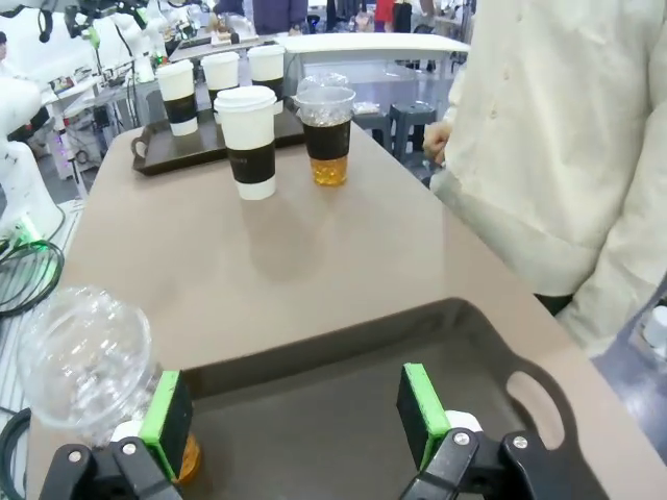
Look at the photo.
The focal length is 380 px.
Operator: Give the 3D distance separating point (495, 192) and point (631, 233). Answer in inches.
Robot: 8.2 inches
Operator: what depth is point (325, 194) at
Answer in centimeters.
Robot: 59.3 centimeters
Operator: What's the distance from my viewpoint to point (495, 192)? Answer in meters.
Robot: 0.507 meters
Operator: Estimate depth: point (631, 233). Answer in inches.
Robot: 14.0 inches
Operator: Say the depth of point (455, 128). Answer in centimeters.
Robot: 57.9 centimeters
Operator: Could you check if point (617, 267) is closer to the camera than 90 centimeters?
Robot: Yep
